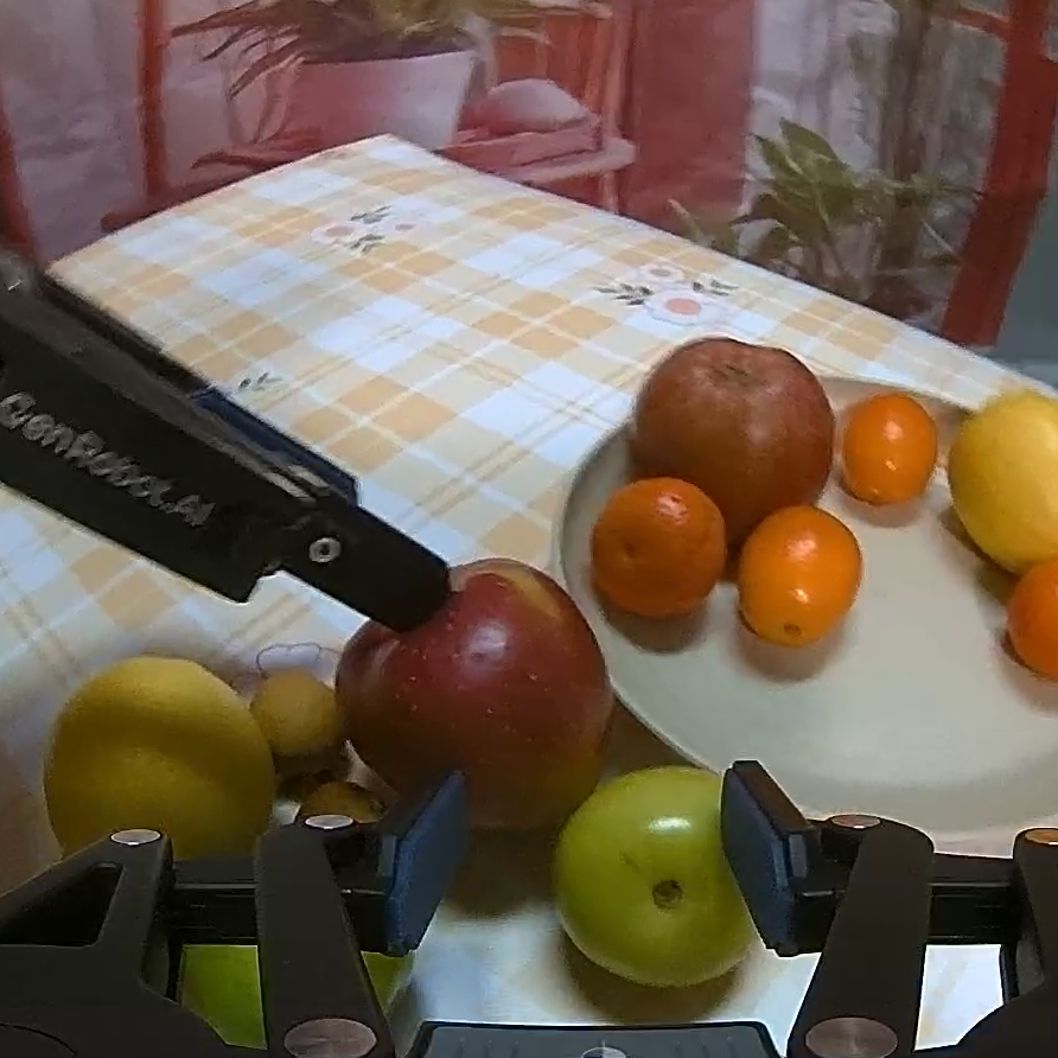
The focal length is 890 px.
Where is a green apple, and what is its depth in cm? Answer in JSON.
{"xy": [651, 878], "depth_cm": 16.4}
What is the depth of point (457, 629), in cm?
17.7
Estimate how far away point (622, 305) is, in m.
0.417
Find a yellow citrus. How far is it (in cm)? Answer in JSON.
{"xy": [159, 766], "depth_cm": 16.6}
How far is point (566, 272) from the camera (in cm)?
43.9
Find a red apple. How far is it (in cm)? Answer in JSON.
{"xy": [479, 688], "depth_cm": 17.3}
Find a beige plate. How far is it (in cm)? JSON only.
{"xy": [919, 730], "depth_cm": 23.4}
